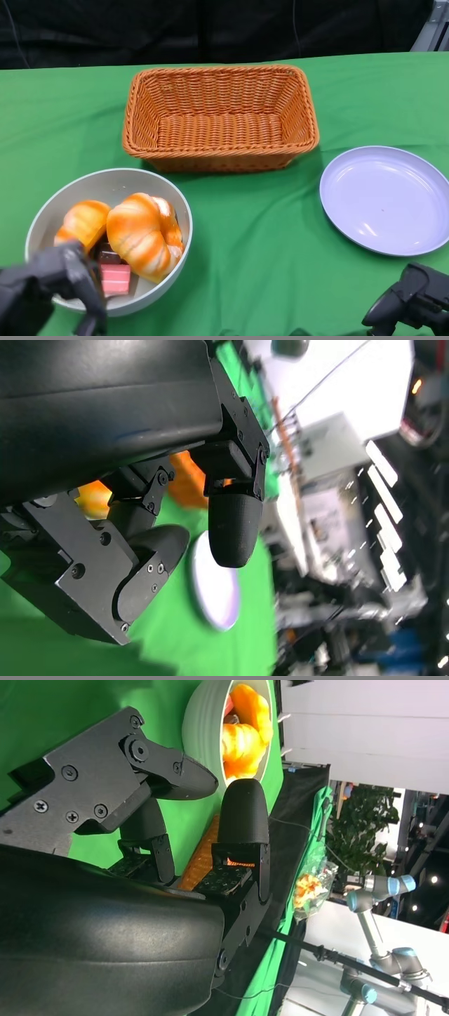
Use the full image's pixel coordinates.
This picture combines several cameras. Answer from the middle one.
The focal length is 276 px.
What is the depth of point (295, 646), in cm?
305.3
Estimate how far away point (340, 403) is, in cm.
192.3
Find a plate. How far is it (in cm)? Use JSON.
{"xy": [218, 585], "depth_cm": 57.7}
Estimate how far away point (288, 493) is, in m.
1.716
